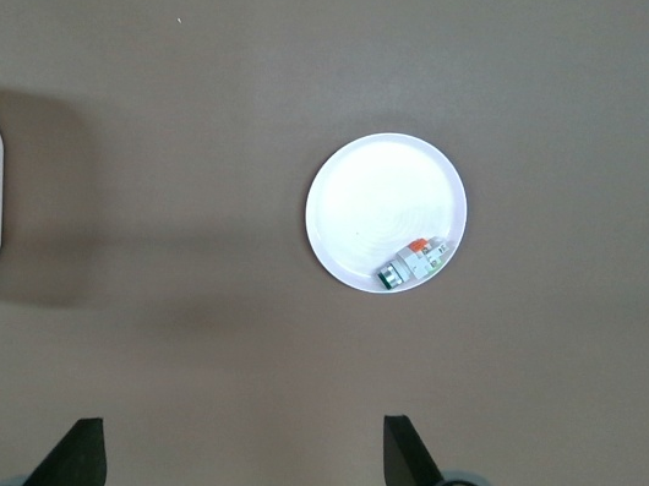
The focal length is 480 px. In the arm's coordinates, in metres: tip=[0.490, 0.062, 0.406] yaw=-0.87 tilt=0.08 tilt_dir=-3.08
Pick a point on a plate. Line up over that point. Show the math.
Plate: pixel (388, 192)
Spot straight below the gripper: (280, 240)
Offset right in the image ≈ 0.129 m
Offset up in the image ≈ 0.056 m
Image right, in the arm's axes = (cos(yaw), sin(yaw)) = (cos(-0.87), sin(-0.87)) = (0.645, -0.764)
Image up, in the arm's axes = (-sin(yaw), cos(yaw)) = (0.764, 0.645)
Move = offset right · image right + offset up · image up = 0.129 · (0.645, -0.764) + 0.056 · (0.764, 0.645) = (0.126, -0.062) m
Target = tip + move = (0.490, 0.062) + (0.126, -0.062) = (0.616, 0.000) m
Length of the move = √(0.126² + (-0.062)²) = 0.140 m
Lined up to begin with (within 0.02 m)? 0.140 ≥ 0.02, so no
